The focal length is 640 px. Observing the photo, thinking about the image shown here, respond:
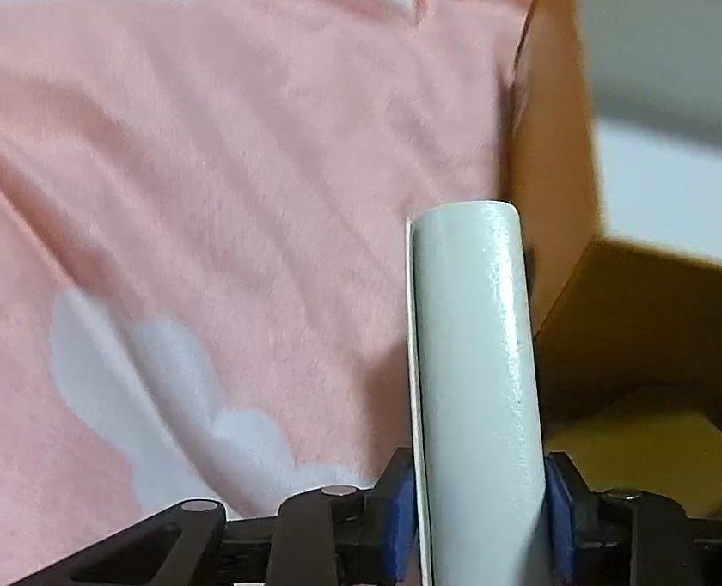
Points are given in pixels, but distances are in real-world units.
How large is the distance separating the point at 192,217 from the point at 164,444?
7.4 cm

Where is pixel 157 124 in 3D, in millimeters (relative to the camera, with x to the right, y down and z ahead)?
(-72, -57, 209)

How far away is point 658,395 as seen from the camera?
206 mm

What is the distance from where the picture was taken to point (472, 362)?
138mm

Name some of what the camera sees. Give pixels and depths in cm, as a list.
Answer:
- pink bed (186, 152): 21.0 cm
- slim white box (478, 410): 13.3 cm

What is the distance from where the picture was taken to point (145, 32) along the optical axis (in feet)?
0.756

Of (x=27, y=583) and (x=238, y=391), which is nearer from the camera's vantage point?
(x=27, y=583)

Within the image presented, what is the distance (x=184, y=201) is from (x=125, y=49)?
7.1 cm

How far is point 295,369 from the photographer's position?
19.5 centimetres

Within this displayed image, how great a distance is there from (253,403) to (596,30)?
0.272m

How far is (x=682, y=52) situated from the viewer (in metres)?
0.315

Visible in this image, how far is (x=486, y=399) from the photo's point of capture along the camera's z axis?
5.27 inches

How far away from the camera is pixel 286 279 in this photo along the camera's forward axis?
208mm

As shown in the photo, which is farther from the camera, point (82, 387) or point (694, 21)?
point (694, 21)

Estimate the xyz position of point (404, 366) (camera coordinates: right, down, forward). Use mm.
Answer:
(14, 24, 214)

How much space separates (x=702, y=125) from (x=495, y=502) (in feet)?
1.096

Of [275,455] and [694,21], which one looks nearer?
[275,455]

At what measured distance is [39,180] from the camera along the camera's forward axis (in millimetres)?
174
